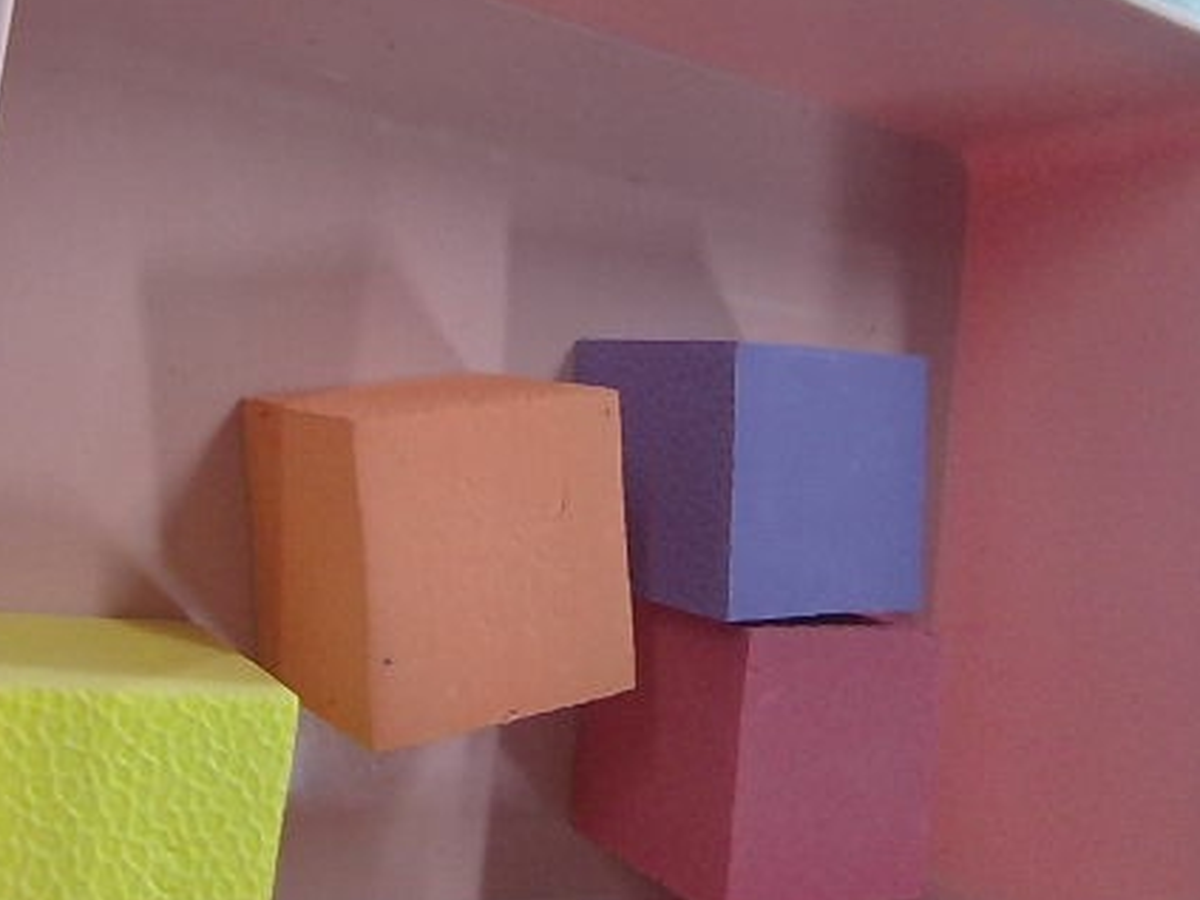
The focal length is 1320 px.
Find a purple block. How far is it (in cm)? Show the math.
Pixel: (770, 455)
Edge pixels: (750, 344), (750, 617)
Size in pixels = 617 - 344 = 273 px
Real size ≈ 5.9 cm
Distance from the camera = focal length · real size / size in pixels = 1320 · 5.9 / 273 = 28.5 cm
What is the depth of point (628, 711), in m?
0.32
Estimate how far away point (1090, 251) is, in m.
0.39
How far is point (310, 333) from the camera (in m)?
0.31
